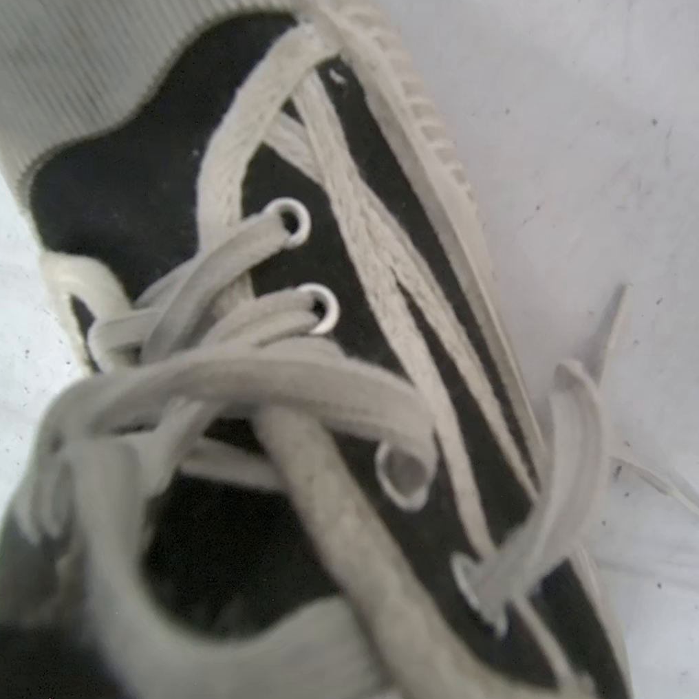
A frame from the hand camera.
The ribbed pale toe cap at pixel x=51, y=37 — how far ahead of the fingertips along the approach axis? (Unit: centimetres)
3.8 centimetres more.
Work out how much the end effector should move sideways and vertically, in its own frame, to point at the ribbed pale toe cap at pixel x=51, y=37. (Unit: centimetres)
It's 6.2 centimetres to the left and 9.5 centimetres up in the gripper's frame.
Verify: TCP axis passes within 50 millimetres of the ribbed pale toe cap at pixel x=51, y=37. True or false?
false
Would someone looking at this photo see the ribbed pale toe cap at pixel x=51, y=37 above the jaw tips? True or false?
True.
